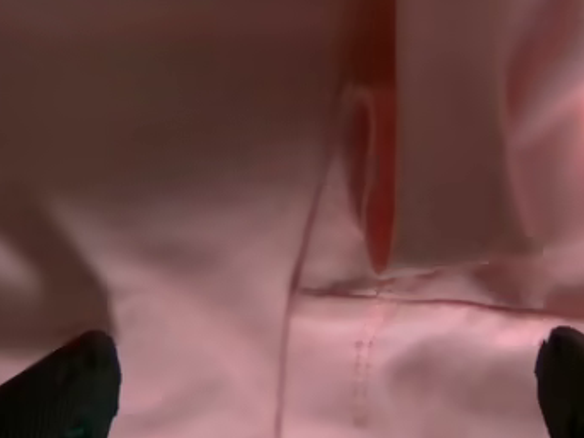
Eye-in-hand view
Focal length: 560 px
How far forward along the gripper's axis does the pink cloth at (x=80, y=159) sit relative to the gripper's fingertips? I need it in cm. Number only.
Answer: 0.9
what's the side-to-side gap from the fingers to the pink cloth at (x=80, y=159)
I need it in cm. Number only. Use signs: + is left.
Answer: 3.9
